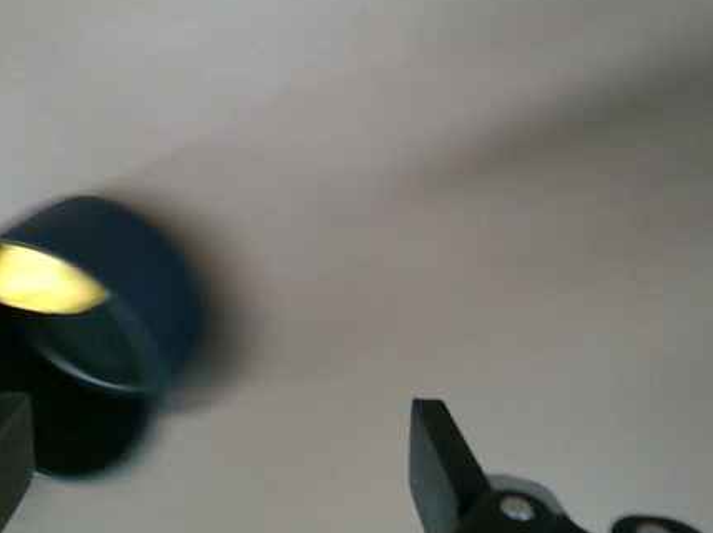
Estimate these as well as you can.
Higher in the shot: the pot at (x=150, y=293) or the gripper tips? In the shot, the pot at (x=150, y=293) appears higher than the gripper tips.
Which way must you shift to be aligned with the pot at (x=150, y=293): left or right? Easy: left.
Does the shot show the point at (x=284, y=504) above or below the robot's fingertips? The point at (x=284, y=504) appears below the robot's fingertips in the shot.
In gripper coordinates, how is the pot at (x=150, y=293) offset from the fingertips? It's 5.7 cm to the left, 3.3 cm down and 21.2 cm forward in the gripper's frame.
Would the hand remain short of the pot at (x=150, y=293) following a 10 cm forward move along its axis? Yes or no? Yes.
